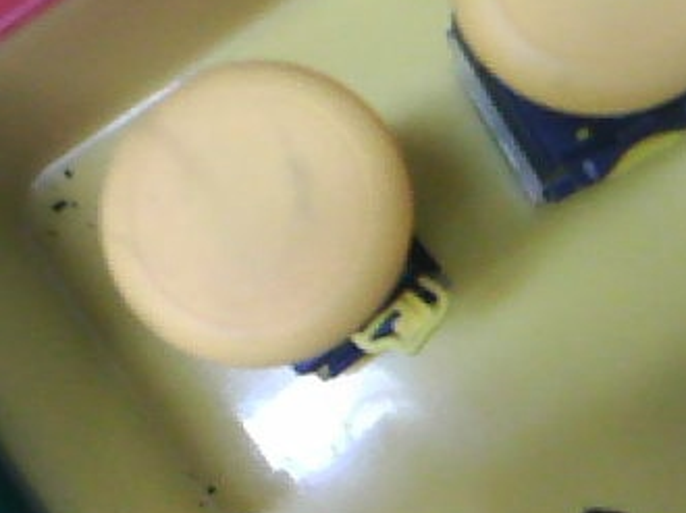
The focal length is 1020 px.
the point at (92,460) vs the point at (256,69) closest: point at (256,69)
the point at (678,435) distance from lens (mm): 187
camera range to the point at (522,439) (mm): 191
distance from camera to the point at (491,237) (mm): 197
the point at (566,401) depth estimate (mm): 191
